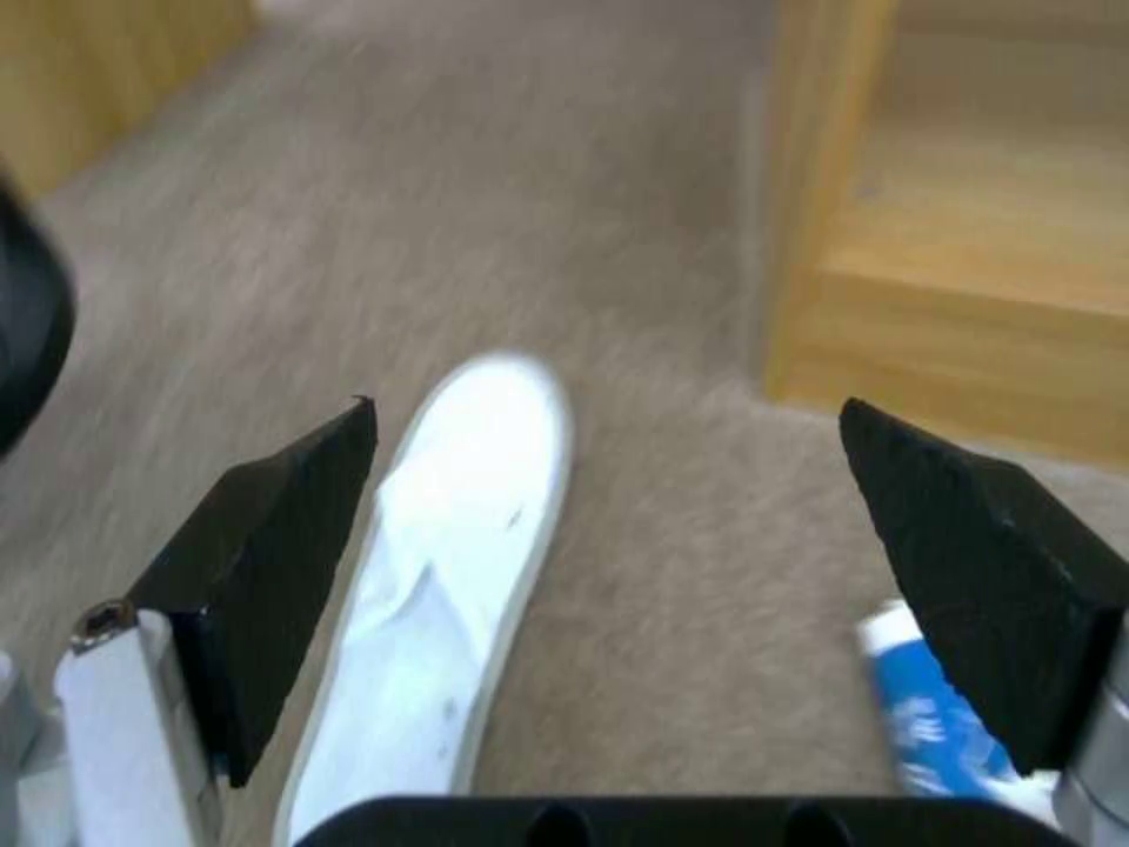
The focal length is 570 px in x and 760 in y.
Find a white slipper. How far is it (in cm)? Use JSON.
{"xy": [472, 489], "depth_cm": 35.1}
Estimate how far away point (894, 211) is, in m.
0.364
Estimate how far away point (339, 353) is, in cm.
46.0
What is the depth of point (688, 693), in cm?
30.3
